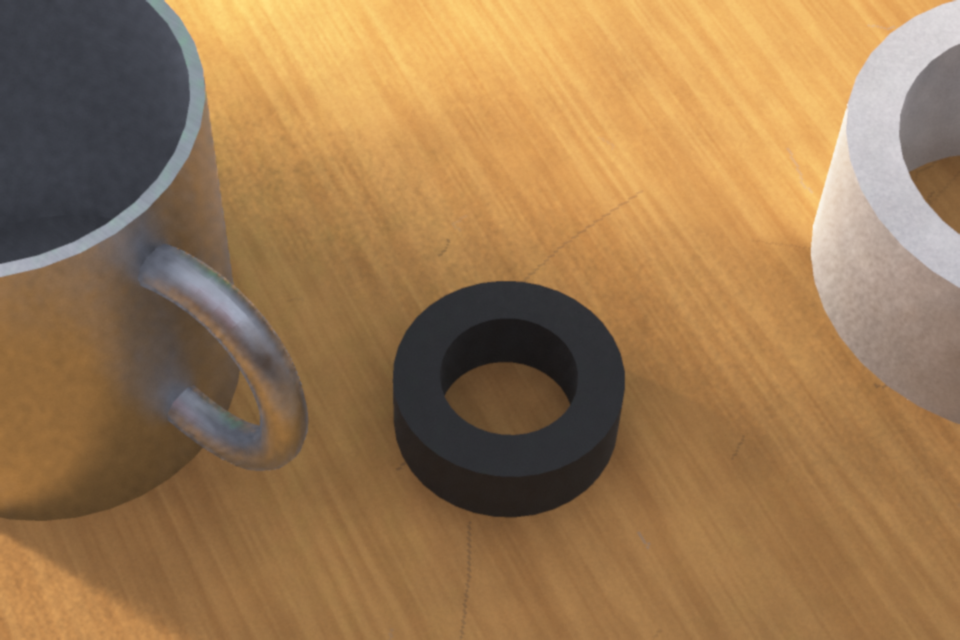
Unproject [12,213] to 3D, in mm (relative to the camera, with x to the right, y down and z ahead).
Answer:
(-117, -27, 472)

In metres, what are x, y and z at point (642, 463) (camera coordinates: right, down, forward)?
(0.038, 0.034, 0.445)

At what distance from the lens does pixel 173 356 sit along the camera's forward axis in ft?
1.334

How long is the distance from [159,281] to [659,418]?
0.136 metres

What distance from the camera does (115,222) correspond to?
0.363 metres

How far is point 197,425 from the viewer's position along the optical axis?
1.369ft

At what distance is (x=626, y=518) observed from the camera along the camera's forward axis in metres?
0.436

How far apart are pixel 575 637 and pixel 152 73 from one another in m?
0.156

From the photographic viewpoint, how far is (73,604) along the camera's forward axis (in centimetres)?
42.1

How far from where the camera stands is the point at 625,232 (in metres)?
0.483

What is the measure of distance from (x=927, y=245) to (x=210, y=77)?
0.200 meters

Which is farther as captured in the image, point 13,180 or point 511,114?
point 511,114

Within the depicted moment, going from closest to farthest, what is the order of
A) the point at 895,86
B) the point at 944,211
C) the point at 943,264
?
the point at 943,264
the point at 895,86
the point at 944,211

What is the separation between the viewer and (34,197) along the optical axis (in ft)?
1.540

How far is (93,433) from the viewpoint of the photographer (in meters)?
0.407

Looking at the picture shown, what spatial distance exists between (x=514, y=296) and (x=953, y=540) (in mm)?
117

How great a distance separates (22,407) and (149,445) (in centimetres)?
3.9

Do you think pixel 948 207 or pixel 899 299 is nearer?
pixel 899 299

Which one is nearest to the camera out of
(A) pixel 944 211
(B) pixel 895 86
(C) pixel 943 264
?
(C) pixel 943 264

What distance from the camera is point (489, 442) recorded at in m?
0.425

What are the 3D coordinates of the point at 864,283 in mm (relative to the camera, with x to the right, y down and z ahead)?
(91, -9, 445)

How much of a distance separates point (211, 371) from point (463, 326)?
6.0 centimetres

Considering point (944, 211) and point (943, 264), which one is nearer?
point (943, 264)
